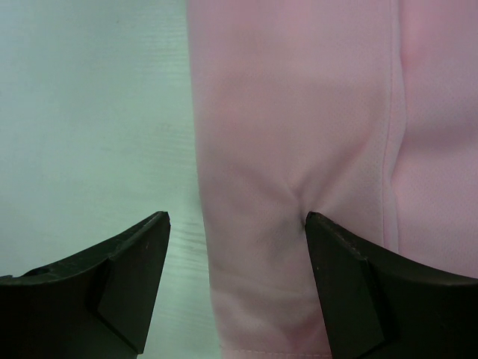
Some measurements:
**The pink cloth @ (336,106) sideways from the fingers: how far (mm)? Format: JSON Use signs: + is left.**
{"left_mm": -47}

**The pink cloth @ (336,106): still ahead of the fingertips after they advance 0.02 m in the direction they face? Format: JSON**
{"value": true}

